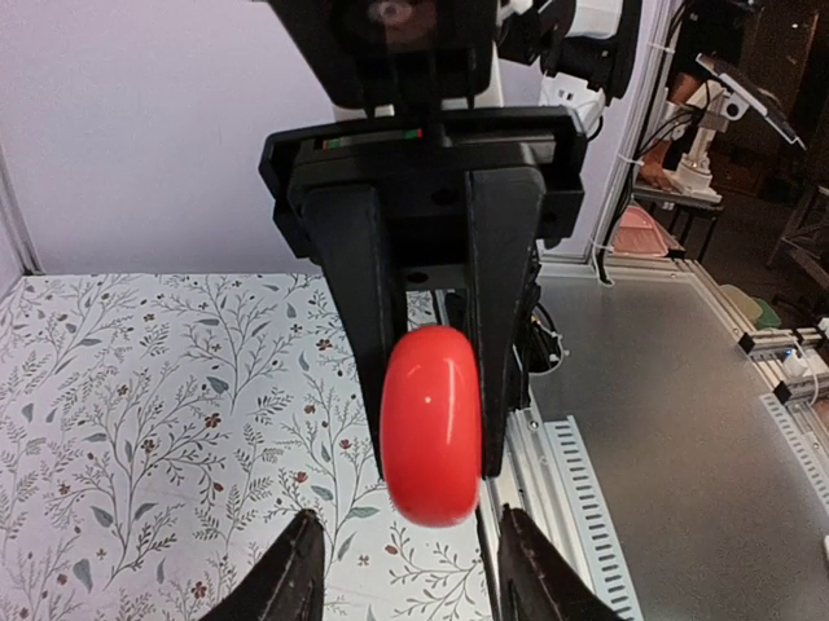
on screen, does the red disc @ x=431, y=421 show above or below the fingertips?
above
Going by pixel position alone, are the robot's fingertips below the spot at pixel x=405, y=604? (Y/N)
N
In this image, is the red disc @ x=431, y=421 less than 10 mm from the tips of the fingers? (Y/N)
N
